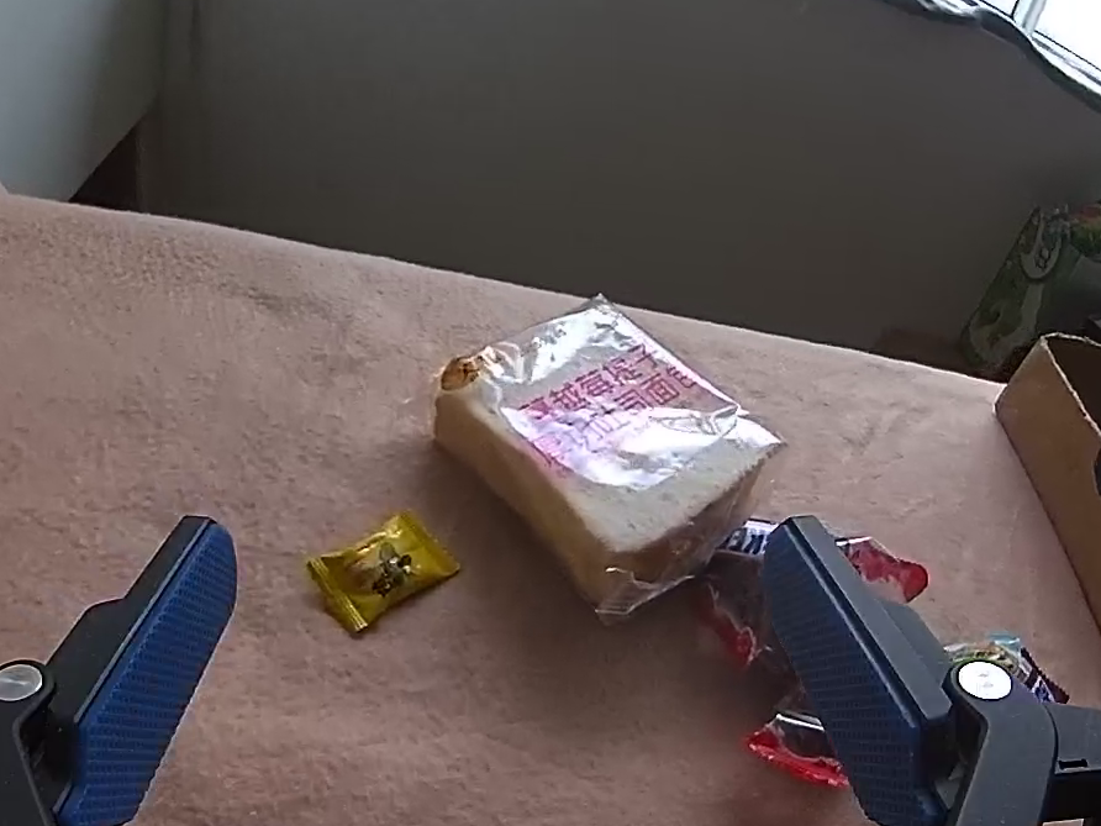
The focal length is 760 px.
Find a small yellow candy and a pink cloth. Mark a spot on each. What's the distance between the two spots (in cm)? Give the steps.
Small yellow candy: pixel (383, 568), depth: about 23.7 cm
Pink cloth: pixel (21, 385), depth: about 26.3 cm
Offset in the image plane: about 16.4 cm
Depth offset = 26.3 - 23.7 = 2.6 cm
Total distance = sqrt(offset in the image plane^2 + depth offset^2) = sqrt(16.4^2 + 2.6^2) = 16.6 cm
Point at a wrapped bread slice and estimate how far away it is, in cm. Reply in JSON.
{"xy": [606, 442], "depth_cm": 25.9}
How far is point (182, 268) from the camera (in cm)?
34.3
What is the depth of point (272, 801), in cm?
17.3
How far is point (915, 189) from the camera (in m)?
0.84
